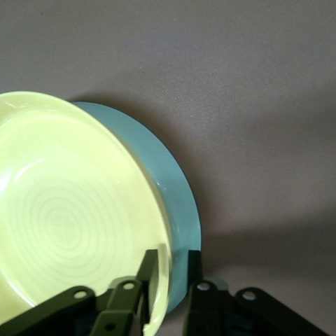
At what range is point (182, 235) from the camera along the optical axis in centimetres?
16.2

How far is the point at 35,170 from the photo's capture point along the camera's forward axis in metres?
0.205

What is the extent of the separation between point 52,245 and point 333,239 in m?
0.195

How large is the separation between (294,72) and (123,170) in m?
0.113

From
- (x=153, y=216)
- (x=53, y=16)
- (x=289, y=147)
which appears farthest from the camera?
(x=53, y=16)

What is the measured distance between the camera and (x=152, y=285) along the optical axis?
0.138 m

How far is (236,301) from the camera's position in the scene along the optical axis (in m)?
0.107

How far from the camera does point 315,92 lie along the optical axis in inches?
5.33

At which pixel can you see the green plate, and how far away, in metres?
(176,203), 0.164 metres

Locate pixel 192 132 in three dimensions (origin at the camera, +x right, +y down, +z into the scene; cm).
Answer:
(1.6, -2.2, 16.7)

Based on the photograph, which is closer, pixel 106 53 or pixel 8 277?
pixel 106 53

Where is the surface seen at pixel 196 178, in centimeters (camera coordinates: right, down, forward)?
(1.8, 0.7, 17.1)

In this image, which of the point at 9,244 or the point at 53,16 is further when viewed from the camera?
the point at 9,244

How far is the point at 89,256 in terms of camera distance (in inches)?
7.87

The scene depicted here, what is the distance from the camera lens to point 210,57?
0.154 m

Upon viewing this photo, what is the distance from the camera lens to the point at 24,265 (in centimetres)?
23.3

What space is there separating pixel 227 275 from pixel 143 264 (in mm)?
64

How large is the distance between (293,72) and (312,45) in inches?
0.61
